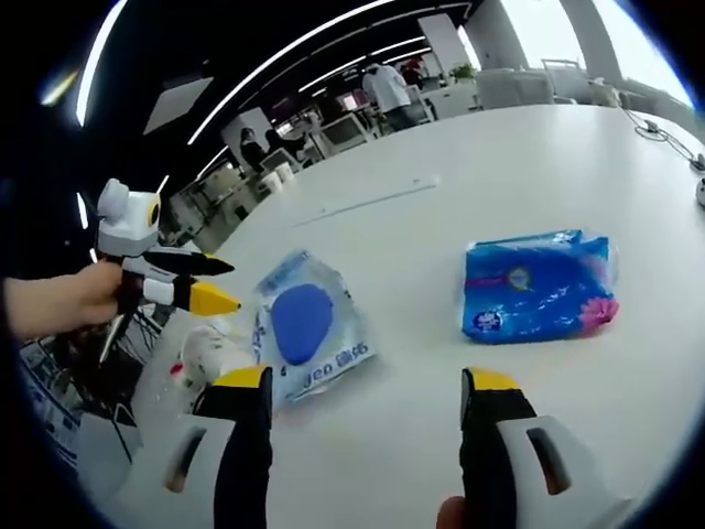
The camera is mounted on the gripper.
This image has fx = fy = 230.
Tell me the distance from the viewpoint to the surface at (204, 299).
A: 25.2 cm
B: 10.8 cm
C: 16.5 cm
Answer: C
Need depth of the blue wipes pack near (537, 287) from the camera.
A: 31.6 cm
B: 14.4 cm
C: 69.3 cm
D: 6.6 cm
Answer: B
What's the depth to the surface at (256, 282)?
A: 38.2 cm
B: 17.8 cm
C: 26.1 cm
D: 12.2 cm
Answer: A
how far is the surface at (204, 299) from the blue wipes pack near (537, 287) in real life
A: 27.2 cm
B: 13.7 cm
Answer: A
How far away does the surface at (332, 202) sit from the point where this was shot?
A: 117.1 cm
B: 49.4 cm
C: 76.0 cm
Answer: B
Find the difference in distance from the camera, the surface at (391, 93) versus the surface at (453, 423).
A: 376.8 cm
B: 188.7 cm
C: 752.5 cm
Answer: B
What's the distance to the surface at (358, 137) from the camera position?
A: 422.6 cm
B: 1517.4 cm
C: 223.1 cm
D: 800.8 cm
Answer: C
